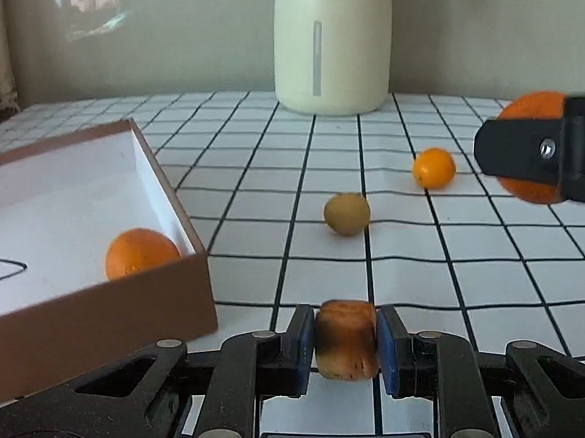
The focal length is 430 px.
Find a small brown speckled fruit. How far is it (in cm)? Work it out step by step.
Pixel: (348, 213)
Endpoints: (323, 214), (370, 214)
Apparent span = 370 - 323 = 47 px
True span ≈ 2.8 cm
Depth = focal length * true span / apparent span = 430 * 2.8 / 47 = 25.6 cm
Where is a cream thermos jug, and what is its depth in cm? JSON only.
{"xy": [332, 14], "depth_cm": 40.4}
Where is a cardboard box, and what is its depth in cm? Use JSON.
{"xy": [12, 299], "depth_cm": 19.1}
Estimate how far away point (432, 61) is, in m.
0.561
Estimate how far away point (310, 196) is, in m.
0.308
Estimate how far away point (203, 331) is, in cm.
18.7
